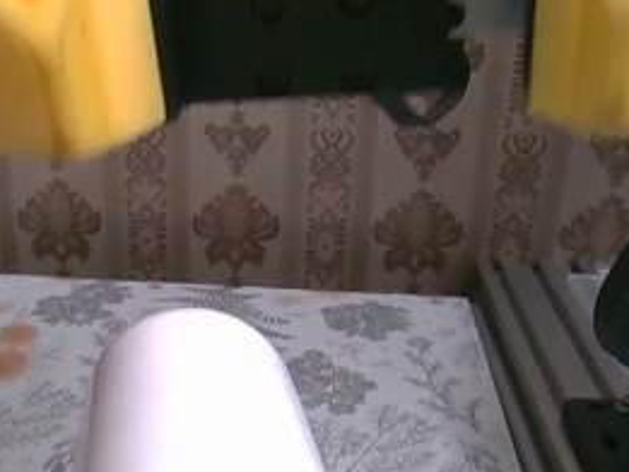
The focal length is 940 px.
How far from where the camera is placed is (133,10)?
0.14 m

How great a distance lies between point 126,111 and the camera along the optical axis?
0.13m

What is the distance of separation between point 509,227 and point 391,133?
4.66 inches

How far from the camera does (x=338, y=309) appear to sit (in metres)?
0.66

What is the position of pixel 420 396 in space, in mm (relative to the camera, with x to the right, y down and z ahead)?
(61, 95, 562)

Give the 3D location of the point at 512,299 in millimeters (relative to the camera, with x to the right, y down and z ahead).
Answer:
(139, 47, 694)

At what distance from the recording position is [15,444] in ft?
1.60

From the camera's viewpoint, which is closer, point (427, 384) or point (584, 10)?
point (584, 10)

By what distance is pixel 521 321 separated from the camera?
660 mm

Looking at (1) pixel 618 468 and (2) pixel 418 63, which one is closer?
(2) pixel 418 63

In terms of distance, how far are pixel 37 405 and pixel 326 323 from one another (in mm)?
208

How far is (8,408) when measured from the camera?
0.52 metres

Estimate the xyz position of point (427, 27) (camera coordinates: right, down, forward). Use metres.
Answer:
(0.020, -0.037, 0.176)

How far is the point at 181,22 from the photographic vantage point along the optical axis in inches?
6.93

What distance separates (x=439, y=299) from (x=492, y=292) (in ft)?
0.14

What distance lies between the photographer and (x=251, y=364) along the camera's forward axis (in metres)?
0.08

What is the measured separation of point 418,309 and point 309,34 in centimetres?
50.7

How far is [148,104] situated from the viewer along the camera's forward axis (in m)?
0.15

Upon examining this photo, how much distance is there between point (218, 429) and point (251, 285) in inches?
27.09

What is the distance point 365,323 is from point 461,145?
161 millimetres

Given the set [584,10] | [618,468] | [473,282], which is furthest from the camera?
[473,282]

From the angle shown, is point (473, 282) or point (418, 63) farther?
point (473, 282)

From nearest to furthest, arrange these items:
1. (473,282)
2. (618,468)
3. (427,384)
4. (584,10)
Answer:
(584,10) < (618,468) < (427,384) < (473,282)
